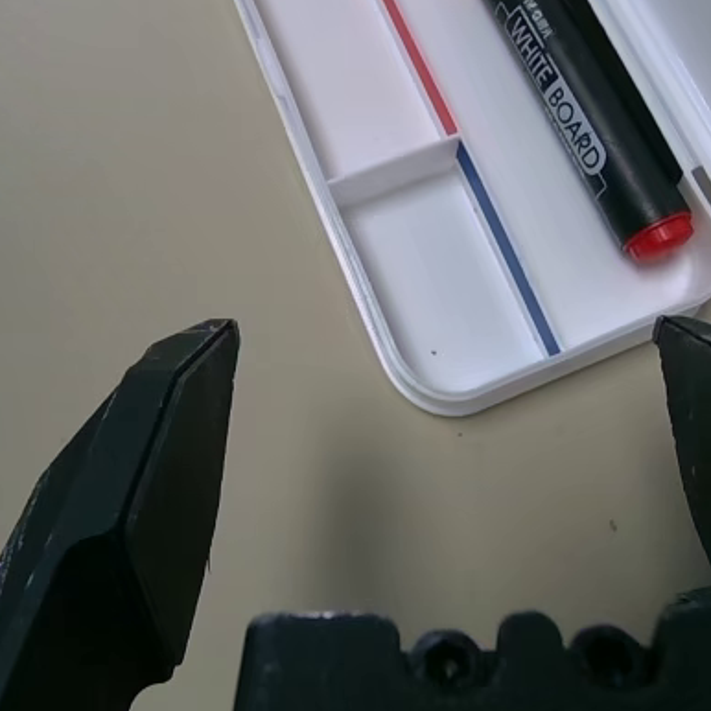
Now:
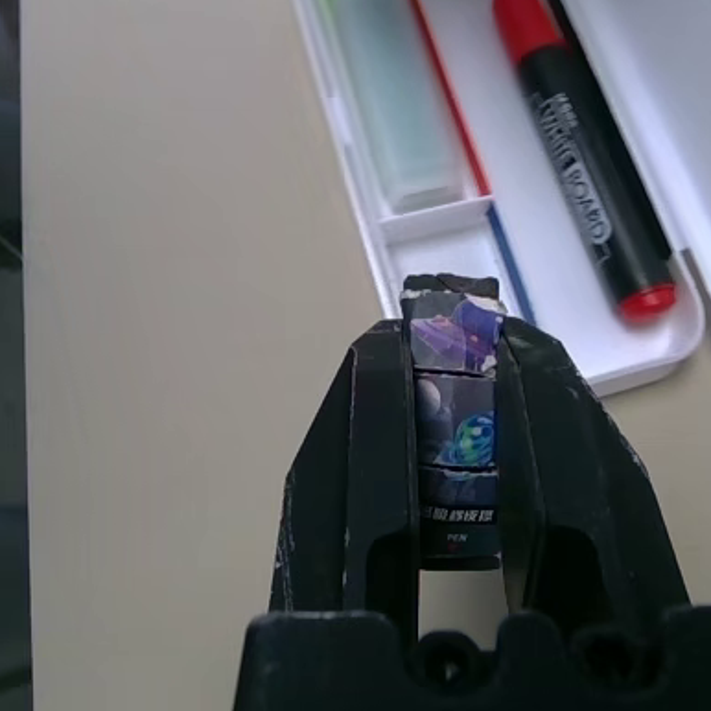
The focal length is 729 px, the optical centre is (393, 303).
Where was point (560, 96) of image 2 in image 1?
[530, 2]
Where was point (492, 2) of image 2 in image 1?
out of view
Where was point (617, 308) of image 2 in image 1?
[625, 248]
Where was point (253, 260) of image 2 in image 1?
[191, 245]
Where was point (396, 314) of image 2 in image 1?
[363, 290]
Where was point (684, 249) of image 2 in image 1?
[696, 168]
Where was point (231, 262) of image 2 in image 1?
[166, 250]
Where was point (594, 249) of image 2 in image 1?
[588, 182]
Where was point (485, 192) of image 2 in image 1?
[451, 130]
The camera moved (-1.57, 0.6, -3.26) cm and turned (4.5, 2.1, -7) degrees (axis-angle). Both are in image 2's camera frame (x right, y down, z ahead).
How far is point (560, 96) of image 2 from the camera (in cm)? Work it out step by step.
In image 1: (530, 2)
Lens distortion: small
Without the rotation = (530, 2) rotated by (-4.5, -2.1, 7) degrees = (530, 85)
Parallax in x = 530 − 560 = -30 px
Pixels from centre = 530 − 393 = 137 px
Depth = (focal length × move right − pixels from centre × move ahead) / parallax = (729 × (-1.57) − 137 × (-3.26)) / (-30) = (-1144.53 − (-446.62)) / (-30) = -697.91 / (-30) = 23.3 cm
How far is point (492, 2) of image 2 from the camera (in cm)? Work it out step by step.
In image 1: out of view, so can't triangulate
Depth ≈ 25.3 cm
